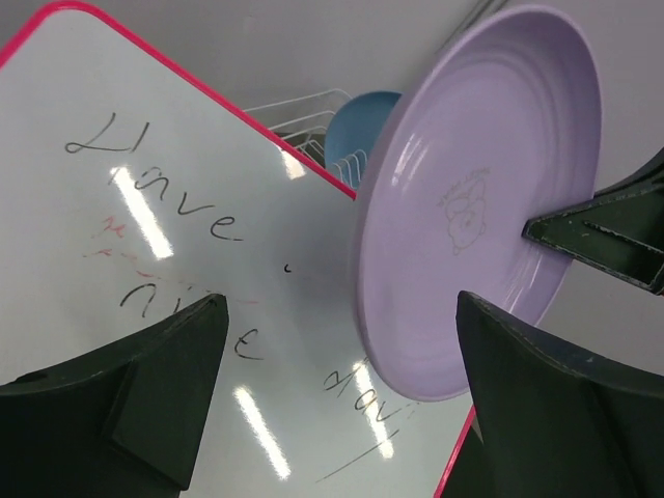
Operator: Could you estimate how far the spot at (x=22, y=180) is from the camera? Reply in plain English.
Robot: 0.233 m from the camera.
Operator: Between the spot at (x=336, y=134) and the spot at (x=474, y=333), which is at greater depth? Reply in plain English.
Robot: The spot at (x=336, y=134) is further away.
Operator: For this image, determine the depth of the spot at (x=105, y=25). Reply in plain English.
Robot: Its depth is about 0.255 m.
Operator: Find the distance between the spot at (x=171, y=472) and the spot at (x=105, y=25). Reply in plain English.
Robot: The distance is about 0.272 m.
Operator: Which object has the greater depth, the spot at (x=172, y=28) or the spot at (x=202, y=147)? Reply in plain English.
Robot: I think the spot at (x=172, y=28).
